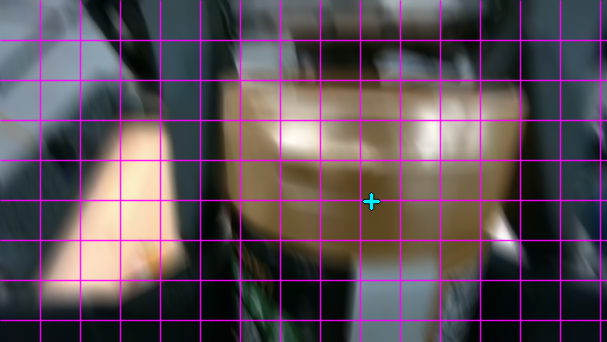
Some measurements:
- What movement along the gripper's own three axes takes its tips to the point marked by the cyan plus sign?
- To get to the point marked by the cyan plus sign: 0.0 inches right, 1.4 inches up and 2.1 inches back.
